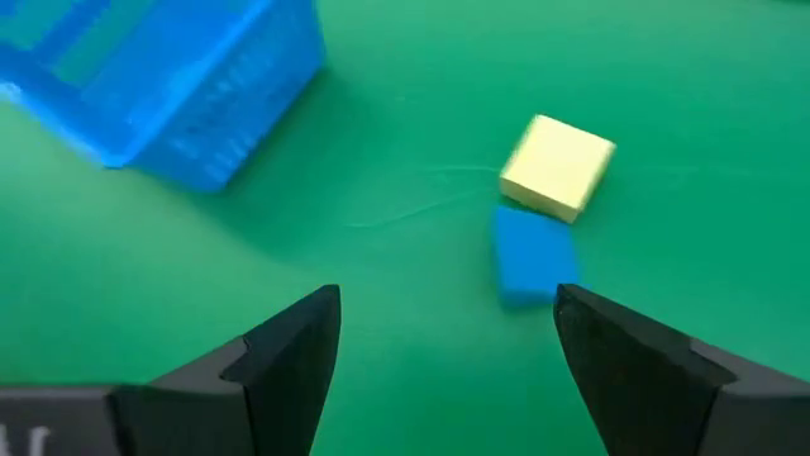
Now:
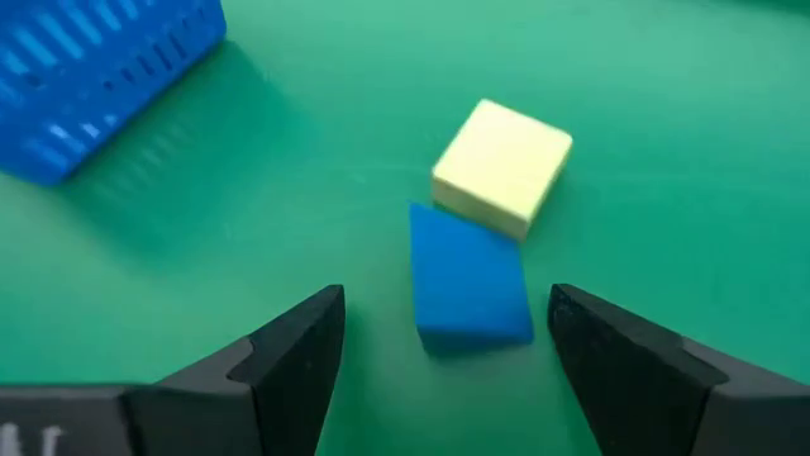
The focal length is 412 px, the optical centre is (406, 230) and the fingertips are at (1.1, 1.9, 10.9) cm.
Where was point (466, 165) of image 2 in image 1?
[528, 169]
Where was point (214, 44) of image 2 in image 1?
[315, 72]
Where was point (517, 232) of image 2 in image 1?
[569, 217]
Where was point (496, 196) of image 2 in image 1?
[551, 193]
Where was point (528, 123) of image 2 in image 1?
[576, 134]
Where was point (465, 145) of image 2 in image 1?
[526, 153]
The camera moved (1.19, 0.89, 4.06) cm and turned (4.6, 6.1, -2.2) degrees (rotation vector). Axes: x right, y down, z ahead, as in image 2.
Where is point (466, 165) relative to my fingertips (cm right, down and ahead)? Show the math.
Match in image 1: (528, 169)
Lens distortion: small
With the camera's turn undone = (528, 169) rotated by (-4.6, -6.1, 2.2) degrees = (482, 207)
Parallax in y = 207 - 165 = 42 px
Pixels from centre = 207 - 230 = -23 px
Depth = (focal length * move down - pixels from centre * move ahead) / parallax = (412 * 0.89 - (-23) * 4.06) / 42 = (366.68 - (-93.38)) / 42 = 460.06 / 42 = 11.0 cm
Right of the camera = (x - centre x) * depth / focal length = (466 - 406) * 11.0 / 412 = 1.6 cm
Down from the camera = (y - centre y) * depth / focal length = (165 - 230) * 11.0 / 412 = -1.7 cm
From the fingertips = (right, down, depth) - fingertips = (1.6, -1.7, 11.0) - (1.1, 1.9, 10.9) = (0.5, -3.6, 0.1) cm
Between the fingers? no
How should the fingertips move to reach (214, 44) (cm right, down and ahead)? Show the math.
Match in image 1: (315, 72)
Lens distortion: small
With the camera's turn undone = (315, 72) rotated by (-4.6, -6.1, 2.2) degrees = (277, 101)
Parallax in x = 277 - 214 = 63 px
Pixels from centre = 277 - 406 = -129 px
Depth = (focal length * move right - pixels from centre * move ahead) / parallax = (412 * 1.19 - (-129) * 4.06) / 63 = (490.28 - (-523.74)) / 63 = 1014.02 / 63 = 16.1 cm
Right of the camera ~ -7.6 cm
Down from the camera ~ -7.3 cm
From the fingertips = (right, down, depth) - fingertips = (-7.6, -7.3, 16.1) - (1.1, 1.9, 10.9) = (-8.7, -9.2, 5.2) cm
Between the fingers? no
